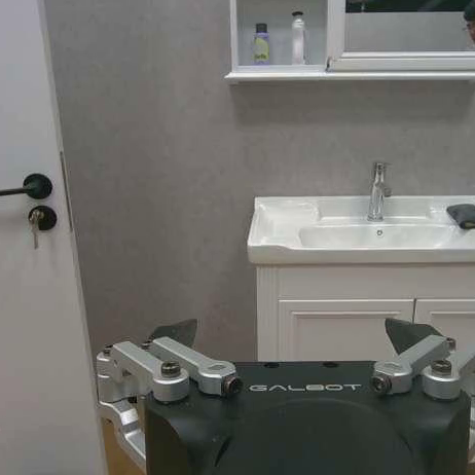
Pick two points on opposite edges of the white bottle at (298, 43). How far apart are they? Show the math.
Physical size ~ 14.8 cm
Endpoints: (298, 11), (298, 64)
Apparent size = 64 - 11 = 53 px
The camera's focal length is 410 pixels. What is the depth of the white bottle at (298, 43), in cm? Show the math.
Distance from the camera = focal length * physical size / apparent size = 410 * 14.8 / 53 = 114.5 cm
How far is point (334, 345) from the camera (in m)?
1.02
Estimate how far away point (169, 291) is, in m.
1.48
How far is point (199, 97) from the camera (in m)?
1.30
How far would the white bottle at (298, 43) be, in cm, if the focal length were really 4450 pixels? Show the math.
Distance from the camera = focal length * physical size / apparent size = 4450 * 14.8 / 53 = 1242.6 cm
